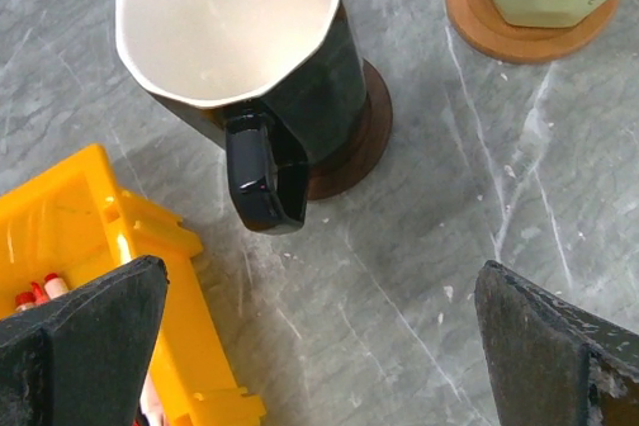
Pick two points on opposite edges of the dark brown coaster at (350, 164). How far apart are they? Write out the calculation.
Physical size ≈ 6.8 cm
Edge pixels: (330, 197), (385, 83)
Size in pixels = √((385 - 330)² + (197 - 83)²) = 127 px
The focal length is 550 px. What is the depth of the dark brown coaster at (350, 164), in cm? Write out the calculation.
Depth = focal length × physical size / size in pixels = 550 × 6.8 / 127 = 29.4 cm
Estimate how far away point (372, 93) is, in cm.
29.4
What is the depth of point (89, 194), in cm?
24.5
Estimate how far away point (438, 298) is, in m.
0.263
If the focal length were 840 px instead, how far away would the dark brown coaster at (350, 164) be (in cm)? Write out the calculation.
Depth = focal length × physical size / size in pixels = 840 × 6.8 / 127 = 45.0 cm
